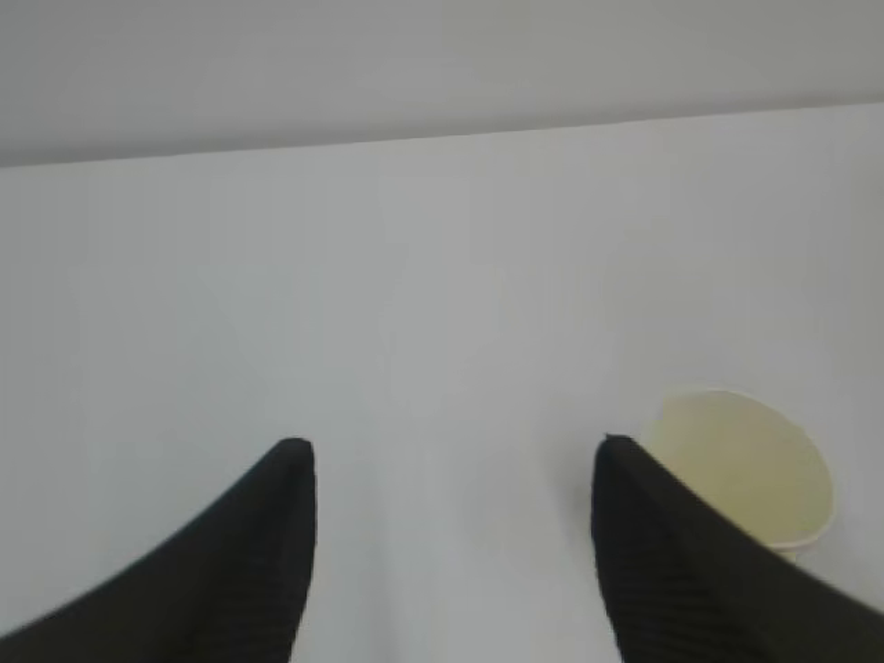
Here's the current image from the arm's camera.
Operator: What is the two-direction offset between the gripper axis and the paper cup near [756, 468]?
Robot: 131 mm to the right, 96 mm down
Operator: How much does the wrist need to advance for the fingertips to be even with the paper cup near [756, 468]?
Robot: approx. 148 mm
